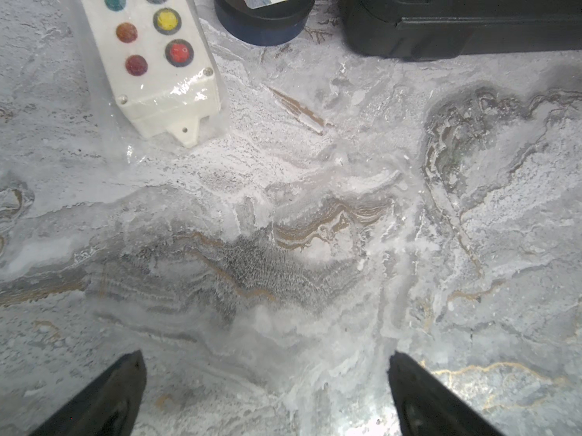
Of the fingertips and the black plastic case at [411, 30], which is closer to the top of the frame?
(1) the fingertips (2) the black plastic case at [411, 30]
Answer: (2)
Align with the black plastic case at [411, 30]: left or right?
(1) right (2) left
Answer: (1)
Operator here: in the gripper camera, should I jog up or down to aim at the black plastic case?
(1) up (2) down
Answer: (1)
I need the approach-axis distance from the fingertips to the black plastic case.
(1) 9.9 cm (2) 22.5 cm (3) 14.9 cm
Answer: (3)
